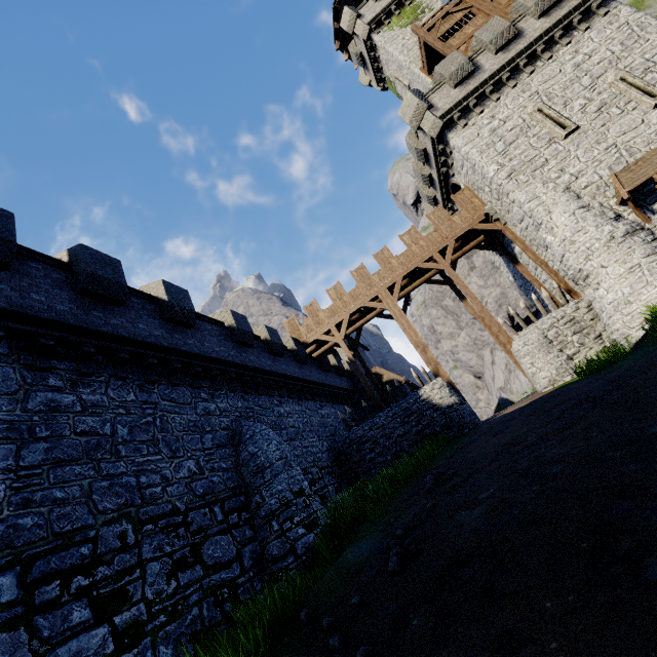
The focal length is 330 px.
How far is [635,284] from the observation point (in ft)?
42.4

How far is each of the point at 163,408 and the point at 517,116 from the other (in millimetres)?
21395

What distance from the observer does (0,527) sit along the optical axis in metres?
5.86

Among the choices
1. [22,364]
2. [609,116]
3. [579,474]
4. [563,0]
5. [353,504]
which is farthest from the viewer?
[563,0]

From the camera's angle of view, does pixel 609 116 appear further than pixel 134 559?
Yes

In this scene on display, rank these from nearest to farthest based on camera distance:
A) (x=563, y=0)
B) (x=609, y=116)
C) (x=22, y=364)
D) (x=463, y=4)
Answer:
(x=22, y=364) < (x=609, y=116) < (x=563, y=0) < (x=463, y=4)

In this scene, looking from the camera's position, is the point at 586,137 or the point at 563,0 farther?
the point at 563,0

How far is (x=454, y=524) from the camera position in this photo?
19.3 ft

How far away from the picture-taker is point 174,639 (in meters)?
7.04

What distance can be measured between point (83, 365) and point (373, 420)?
1433cm

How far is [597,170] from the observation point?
49.0 ft

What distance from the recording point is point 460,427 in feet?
54.5

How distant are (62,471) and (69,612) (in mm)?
2605

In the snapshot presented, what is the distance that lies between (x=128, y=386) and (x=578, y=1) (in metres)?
27.2

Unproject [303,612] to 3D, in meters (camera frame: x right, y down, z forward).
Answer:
(-0.43, 4.87, 5.64)

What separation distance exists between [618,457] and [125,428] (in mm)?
10698

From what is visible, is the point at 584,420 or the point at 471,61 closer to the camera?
the point at 584,420

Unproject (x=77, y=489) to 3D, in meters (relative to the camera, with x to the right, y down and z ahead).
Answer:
(-5.51, 3.52, 7.21)

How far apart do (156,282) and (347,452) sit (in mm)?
13210

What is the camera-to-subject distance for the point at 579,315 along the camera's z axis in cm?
1598

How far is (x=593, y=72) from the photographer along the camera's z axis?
633 inches

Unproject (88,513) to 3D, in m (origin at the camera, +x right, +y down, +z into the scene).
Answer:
(-5.18, 4.01, 7.11)

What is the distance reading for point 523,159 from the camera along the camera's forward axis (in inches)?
647
